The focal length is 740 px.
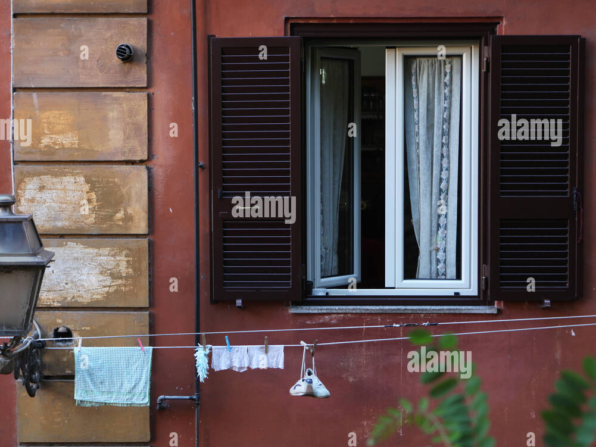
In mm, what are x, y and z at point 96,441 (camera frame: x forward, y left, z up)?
(5207, 1442, -1562)

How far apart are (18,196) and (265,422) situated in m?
2.38

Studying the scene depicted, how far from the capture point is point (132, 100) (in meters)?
5.19

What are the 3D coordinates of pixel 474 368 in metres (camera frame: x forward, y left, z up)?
(4.88, -1.15, -0.95)

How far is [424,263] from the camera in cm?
556

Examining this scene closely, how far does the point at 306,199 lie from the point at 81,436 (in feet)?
7.73

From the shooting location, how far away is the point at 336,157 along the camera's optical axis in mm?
5575

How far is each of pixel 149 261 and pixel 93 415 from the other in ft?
3.84

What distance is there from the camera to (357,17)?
17.3ft

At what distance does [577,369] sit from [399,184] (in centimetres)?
427

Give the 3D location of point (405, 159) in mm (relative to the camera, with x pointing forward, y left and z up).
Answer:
(5563, -796, 474)

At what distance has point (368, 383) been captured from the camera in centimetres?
530

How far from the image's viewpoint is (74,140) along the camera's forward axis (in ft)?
17.0

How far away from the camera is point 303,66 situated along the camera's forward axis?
17.5 feet

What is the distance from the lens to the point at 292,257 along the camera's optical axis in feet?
17.1

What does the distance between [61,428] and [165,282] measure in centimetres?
128

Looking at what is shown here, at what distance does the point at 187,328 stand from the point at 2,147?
6.09ft

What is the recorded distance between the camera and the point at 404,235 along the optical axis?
219 inches
